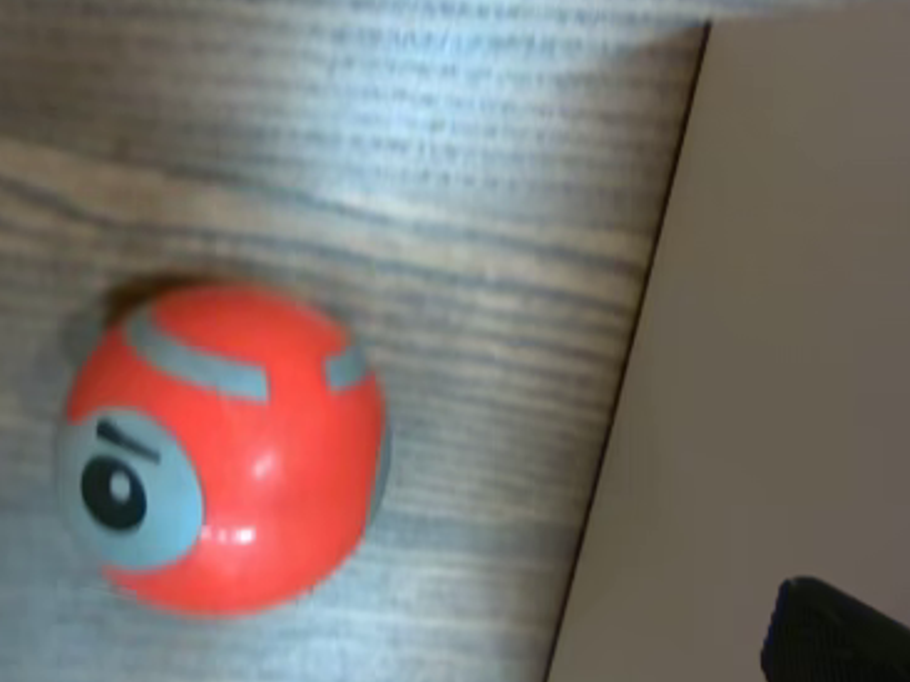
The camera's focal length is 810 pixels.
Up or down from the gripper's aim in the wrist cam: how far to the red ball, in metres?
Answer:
up 0.002 m
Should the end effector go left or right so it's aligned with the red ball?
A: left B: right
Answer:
A
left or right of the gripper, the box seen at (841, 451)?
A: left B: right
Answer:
B
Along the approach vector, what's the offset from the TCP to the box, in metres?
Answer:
0.030 m
